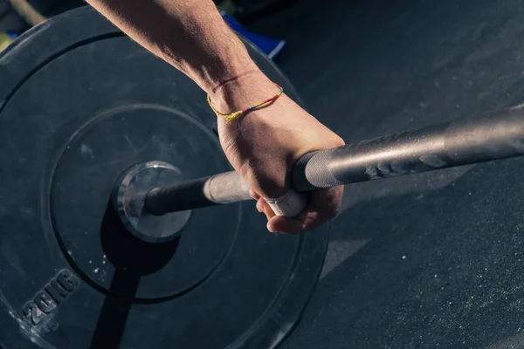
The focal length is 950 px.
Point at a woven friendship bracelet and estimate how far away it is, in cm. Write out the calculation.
Position in the image: (246, 110)
Edges: (217, 114), (283, 91)
Apparent size = √((283 − 217)² + (114 − 91)²) = 70 px
Actual size ≈ 6.3 cm
Distance = focal length × actual size ÷ apparent size = 950 × 6.3 ÷ 70 = 85.5 cm
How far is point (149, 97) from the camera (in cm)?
115.4
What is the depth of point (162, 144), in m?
1.159
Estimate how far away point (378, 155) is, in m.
0.727
